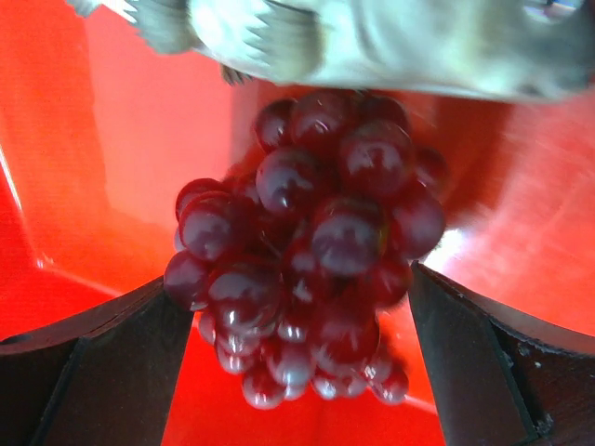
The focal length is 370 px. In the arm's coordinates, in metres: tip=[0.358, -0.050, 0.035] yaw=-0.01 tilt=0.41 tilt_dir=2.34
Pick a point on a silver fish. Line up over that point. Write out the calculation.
Silver fish: pixel (372, 38)
Going straight down, the gripper lands at: (301, 272)
Error right in the picture ≈ 0.023 m
Error up in the picture ≈ 0.089 m
Picture right, in the arm's axes = (cos(yaw), sin(yaw)) = (cos(-0.01), sin(-0.01)) = (1.000, -0.010)
Picture up, in the arm's axes = (-sin(yaw), cos(yaw)) = (0.010, 1.000)
Move = error right * picture right + error up * picture up = 0.023 * (1.000, -0.010) + 0.089 * (0.010, 1.000) = (0.024, 0.089) m
New position = tip + move = (0.358, -0.050) + (0.024, 0.089) = (0.382, 0.039) m
Length of the move = sqrt(0.024^2 + 0.089^2) = 0.092 m
Lined up already (within 0.02 m)? 0.092 >= 0.02, so no
